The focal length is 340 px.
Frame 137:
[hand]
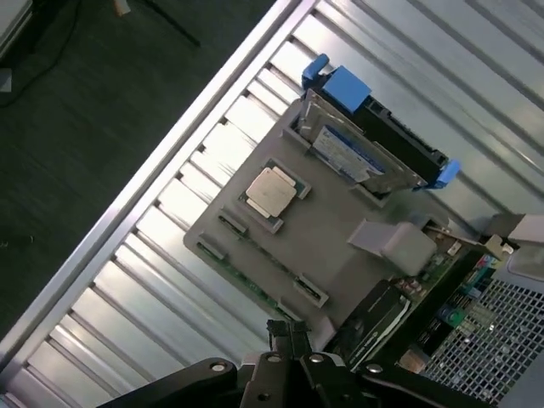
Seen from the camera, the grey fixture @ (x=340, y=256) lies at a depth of 364 mm.
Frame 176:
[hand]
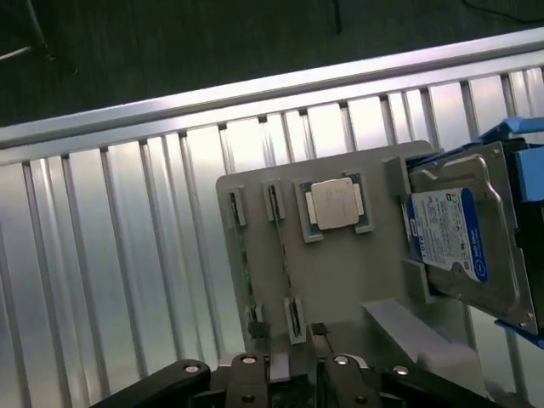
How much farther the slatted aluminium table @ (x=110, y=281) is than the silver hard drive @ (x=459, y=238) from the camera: 104 mm.
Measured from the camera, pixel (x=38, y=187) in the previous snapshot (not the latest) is 1231 mm away.
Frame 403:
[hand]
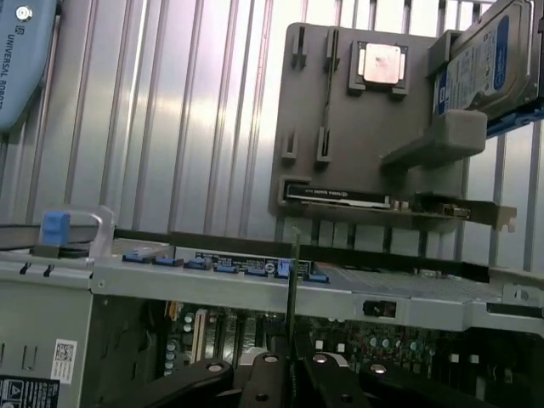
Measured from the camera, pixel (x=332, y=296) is 198 mm away.
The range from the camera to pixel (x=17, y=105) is 348 mm.
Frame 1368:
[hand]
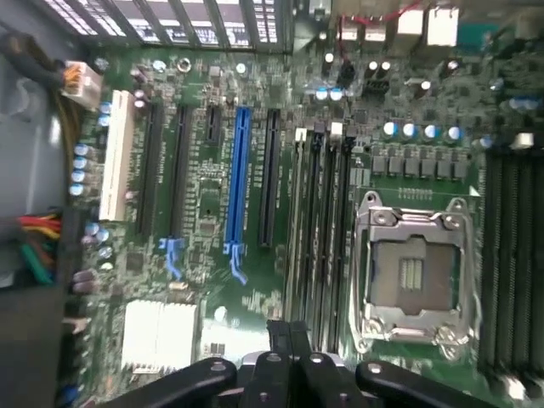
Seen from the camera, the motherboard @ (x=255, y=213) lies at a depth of 223 mm.
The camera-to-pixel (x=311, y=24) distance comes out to 217 mm.
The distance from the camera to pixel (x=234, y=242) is 214 mm.
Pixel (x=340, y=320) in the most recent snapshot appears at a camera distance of 213 mm.
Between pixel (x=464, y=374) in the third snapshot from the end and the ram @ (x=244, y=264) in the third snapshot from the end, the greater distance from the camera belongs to the ram @ (x=244, y=264) in the third snapshot from the end.
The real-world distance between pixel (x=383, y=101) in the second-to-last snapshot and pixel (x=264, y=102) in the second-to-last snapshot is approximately 132 mm.
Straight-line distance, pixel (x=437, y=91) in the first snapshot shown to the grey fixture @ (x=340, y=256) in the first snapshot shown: 215 mm.
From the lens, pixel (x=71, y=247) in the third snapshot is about 221 mm away.
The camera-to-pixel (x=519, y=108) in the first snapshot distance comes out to 373 mm.
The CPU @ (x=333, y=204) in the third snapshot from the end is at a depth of 301 mm.
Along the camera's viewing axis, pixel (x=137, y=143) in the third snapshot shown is 371 mm out.
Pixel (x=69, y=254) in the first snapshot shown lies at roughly 1219 mm from the camera.
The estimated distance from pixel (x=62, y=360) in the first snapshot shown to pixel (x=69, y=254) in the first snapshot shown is 983 mm.
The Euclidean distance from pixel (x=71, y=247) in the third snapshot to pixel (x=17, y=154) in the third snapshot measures 224 mm.
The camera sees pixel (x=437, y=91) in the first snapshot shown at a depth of 375 mm.
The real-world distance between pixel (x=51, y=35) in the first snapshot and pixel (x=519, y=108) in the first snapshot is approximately 1500 mm.
